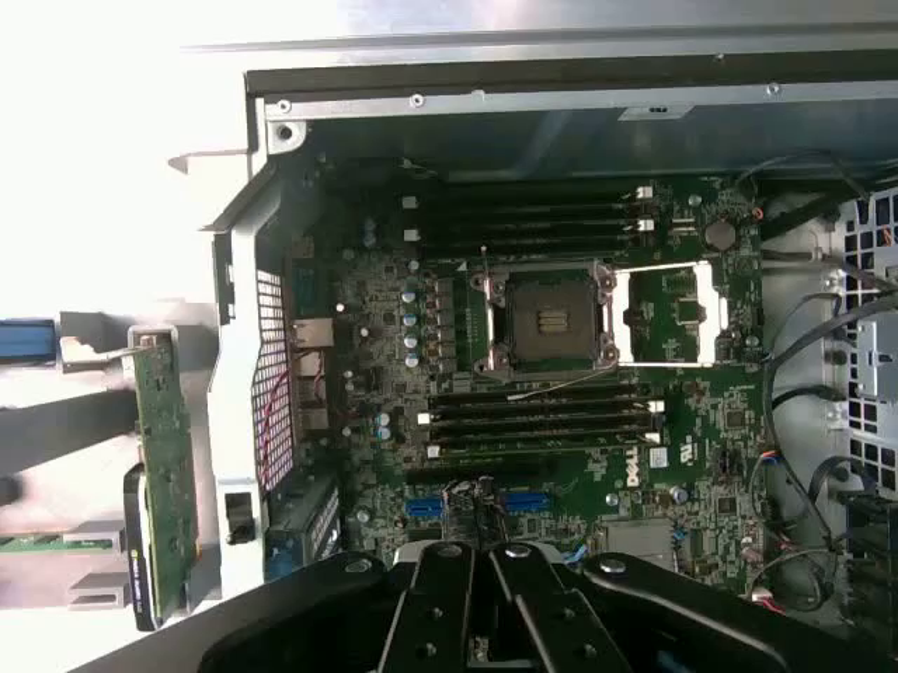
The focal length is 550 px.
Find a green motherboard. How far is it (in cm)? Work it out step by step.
Location: (481, 358)
Opposite edges: (296, 384), (759, 384)
Span in the image = 759 - 296 = 463 px
Actual span ~ 30.3 cm
Distance = focal length * actual span / span in the image = 550 * 30.3 / 463 = 36.0 cm
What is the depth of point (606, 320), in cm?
35.6
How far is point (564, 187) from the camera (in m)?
0.354
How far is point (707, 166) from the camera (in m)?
0.345
